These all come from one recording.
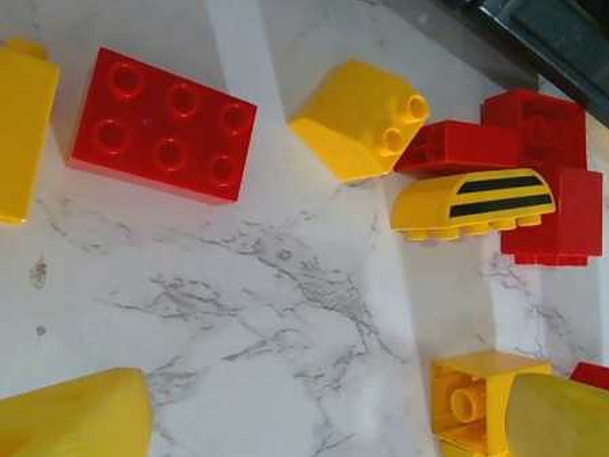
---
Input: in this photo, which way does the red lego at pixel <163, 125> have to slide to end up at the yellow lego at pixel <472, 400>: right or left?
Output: right
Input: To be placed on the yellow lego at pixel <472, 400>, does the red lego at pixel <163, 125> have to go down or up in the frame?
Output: down
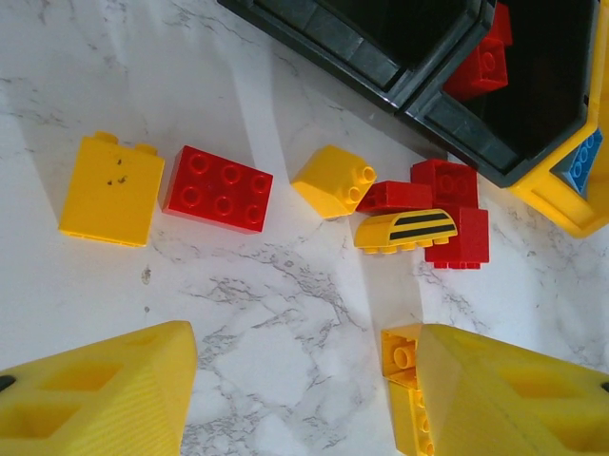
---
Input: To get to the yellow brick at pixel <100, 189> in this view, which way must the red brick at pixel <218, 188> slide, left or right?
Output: left
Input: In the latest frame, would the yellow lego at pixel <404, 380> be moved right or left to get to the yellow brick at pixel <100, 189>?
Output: left
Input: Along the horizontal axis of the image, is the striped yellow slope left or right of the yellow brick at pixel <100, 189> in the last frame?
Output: right
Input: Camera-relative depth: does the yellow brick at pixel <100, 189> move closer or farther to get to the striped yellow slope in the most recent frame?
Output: farther
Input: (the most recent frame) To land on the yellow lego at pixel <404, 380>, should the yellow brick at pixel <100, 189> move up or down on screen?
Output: down
